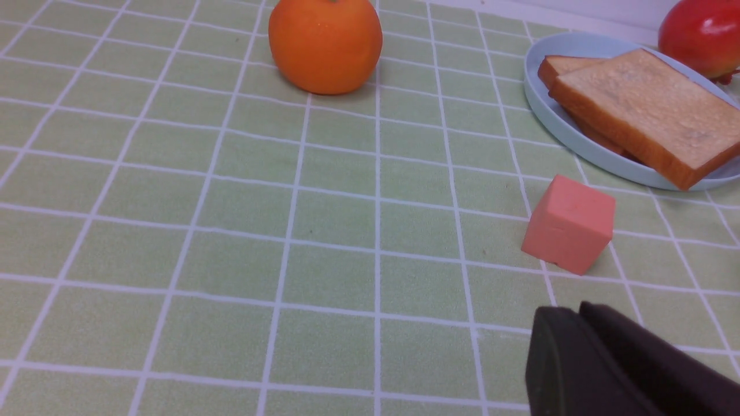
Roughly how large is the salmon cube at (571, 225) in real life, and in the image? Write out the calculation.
Physical size: about 4.8 cm
Edge pixels: (555, 264), (589, 186)
Size in the image = sqrt((589 - 555)^2 + (264 - 186)^2) = 85 px
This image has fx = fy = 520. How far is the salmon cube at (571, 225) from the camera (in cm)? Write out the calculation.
Depth = focal length * physical size / size in the image = 520 * 4.8 / 85 = 29.4 cm
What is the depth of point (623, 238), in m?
0.330
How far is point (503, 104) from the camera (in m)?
0.405
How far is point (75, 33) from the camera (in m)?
0.358
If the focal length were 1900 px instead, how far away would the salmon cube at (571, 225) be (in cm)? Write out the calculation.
Depth = focal length * physical size / size in the image = 1900 * 4.8 / 85 = 107.3 cm
